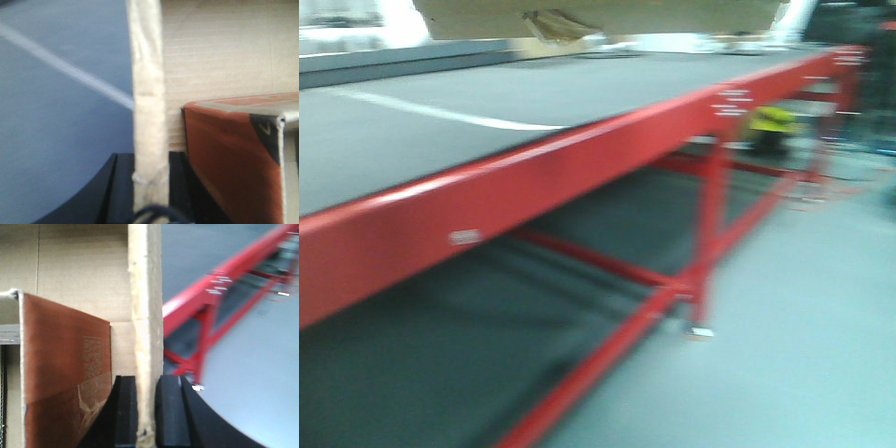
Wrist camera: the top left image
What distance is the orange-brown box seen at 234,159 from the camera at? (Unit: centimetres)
approx. 12.5 centimetres
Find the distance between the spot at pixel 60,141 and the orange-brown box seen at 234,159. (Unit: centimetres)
approx. 44.2 centimetres
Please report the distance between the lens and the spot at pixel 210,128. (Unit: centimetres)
approx. 13.7 centimetres
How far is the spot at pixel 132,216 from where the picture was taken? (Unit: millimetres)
approx. 75 millimetres
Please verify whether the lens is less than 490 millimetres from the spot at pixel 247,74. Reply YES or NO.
YES
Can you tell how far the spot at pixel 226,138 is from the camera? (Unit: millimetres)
approx. 120 millimetres
